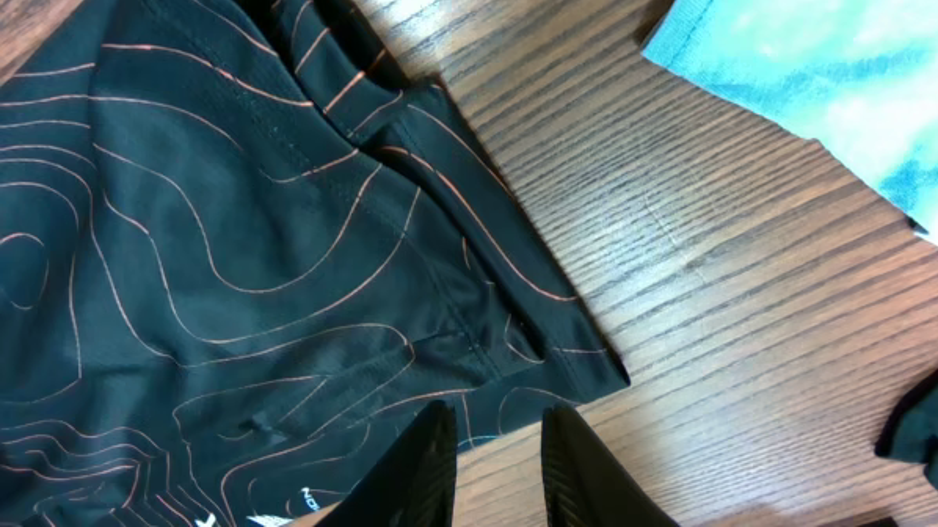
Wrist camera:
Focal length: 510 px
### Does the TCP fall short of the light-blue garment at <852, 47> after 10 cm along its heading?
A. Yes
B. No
B. No

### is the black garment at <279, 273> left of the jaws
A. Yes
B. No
A. Yes

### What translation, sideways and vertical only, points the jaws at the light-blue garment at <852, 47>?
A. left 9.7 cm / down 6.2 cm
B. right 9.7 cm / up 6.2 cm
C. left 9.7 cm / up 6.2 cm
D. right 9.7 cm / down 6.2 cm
B. right 9.7 cm / up 6.2 cm

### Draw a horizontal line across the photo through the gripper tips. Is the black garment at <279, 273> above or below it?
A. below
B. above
B. above

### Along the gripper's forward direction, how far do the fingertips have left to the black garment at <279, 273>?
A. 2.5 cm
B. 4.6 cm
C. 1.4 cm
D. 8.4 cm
D. 8.4 cm

